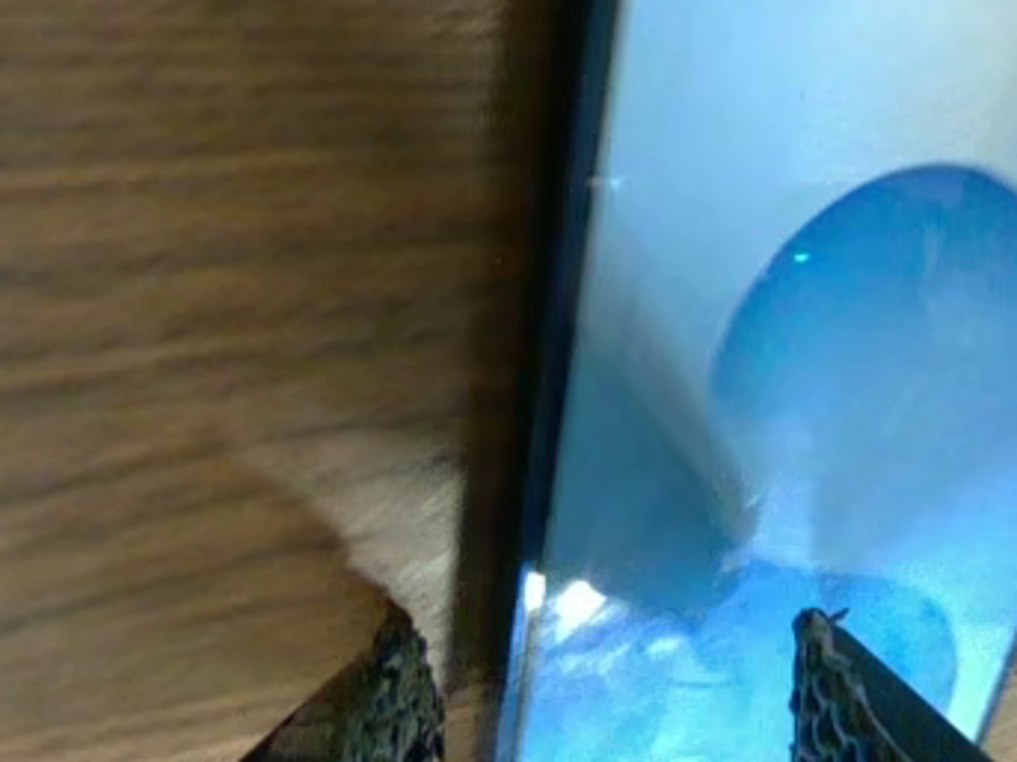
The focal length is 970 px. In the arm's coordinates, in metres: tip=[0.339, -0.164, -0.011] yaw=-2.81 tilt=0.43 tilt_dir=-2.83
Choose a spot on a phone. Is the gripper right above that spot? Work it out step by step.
Phone: at (923, 4)
Going straight down, the gripper lands at: (598, 668)
Error right in the image ≈ 0.029 m
Error up in the image ≈ 0.063 m
Image right, in the arm's axes = (cos(yaw), sin(yaw)) = (cos(-2.81), sin(-2.81)) = (-0.946, -0.326)
Image up, in the arm's axes = (-sin(yaw), cos(yaw)) = (0.326, -0.946)
Move = error right * image right + error up * image up = 0.029 * (-0.946, -0.326) + 0.063 * (0.326, -0.946) = (-0.007, -0.069) m
Target = tip + move = (0.339, -0.164) + (-0.007, -0.069) = (0.332, -0.233) m
Distance to move = sqrt((-0.007)^2 + (-0.069)^2) = 0.069 m
Lined up (within 0.02 m)? 0.069 >= 0.02, so no
